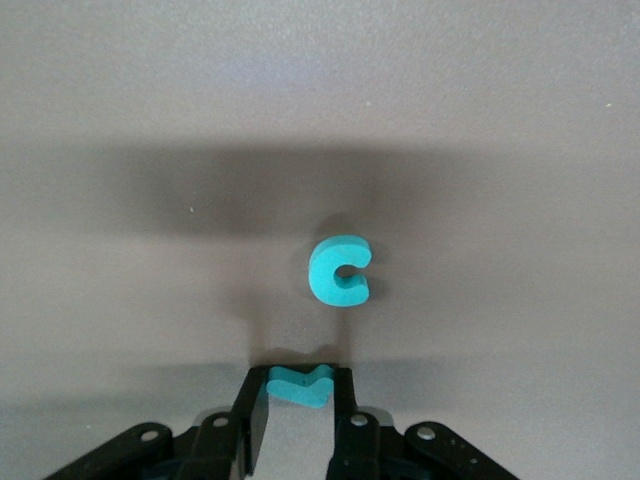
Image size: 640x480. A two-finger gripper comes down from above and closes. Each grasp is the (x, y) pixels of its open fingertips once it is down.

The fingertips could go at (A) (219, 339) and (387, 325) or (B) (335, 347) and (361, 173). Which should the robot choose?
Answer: B

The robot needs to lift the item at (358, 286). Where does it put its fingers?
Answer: [[279, 270], [396, 266]]

